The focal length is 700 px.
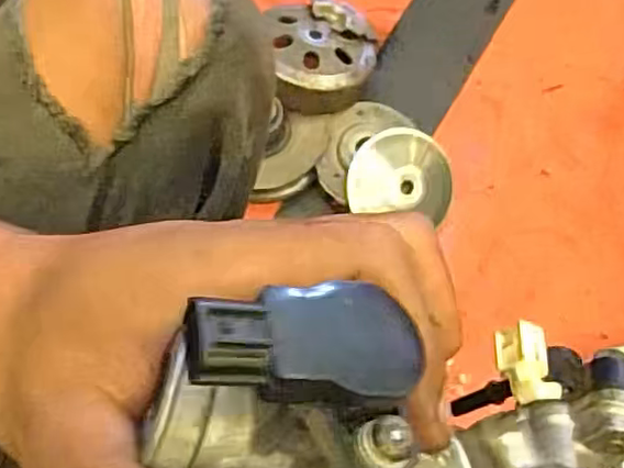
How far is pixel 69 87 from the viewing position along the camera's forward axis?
0.938ft

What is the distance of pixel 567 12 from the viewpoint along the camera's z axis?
0.81 meters

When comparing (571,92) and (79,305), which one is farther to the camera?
(571,92)

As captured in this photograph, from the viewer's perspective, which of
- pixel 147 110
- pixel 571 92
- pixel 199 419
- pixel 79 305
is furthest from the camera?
pixel 571 92

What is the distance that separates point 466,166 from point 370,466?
663 millimetres

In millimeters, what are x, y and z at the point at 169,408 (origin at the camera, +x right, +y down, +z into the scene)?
(-29, 35, 140)

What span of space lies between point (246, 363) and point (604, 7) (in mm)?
828

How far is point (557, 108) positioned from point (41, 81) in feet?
2.04

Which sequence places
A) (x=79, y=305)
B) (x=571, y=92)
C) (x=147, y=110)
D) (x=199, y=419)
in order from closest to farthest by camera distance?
(x=199, y=419) < (x=79, y=305) < (x=147, y=110) < (x=571, y=92)

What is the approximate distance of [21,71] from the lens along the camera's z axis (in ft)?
0.94

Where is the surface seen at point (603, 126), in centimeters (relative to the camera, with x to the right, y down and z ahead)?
(31.4, -11.4, 77.1)

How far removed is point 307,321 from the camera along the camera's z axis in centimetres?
12.2

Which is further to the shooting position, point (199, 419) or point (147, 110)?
point (147, 110)

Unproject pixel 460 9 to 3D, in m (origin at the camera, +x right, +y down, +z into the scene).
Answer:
(0.167, -0.253, 0.815)

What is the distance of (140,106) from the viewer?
0.955 ft

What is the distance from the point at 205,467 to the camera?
145 millimetres

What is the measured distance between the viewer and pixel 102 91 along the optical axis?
28.8cm

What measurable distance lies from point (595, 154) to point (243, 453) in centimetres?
70.4

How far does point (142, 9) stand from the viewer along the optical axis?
0.29 meters

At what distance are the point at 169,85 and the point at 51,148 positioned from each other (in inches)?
2.23

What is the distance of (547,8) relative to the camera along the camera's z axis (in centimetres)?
81.3

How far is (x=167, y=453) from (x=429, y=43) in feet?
2.38
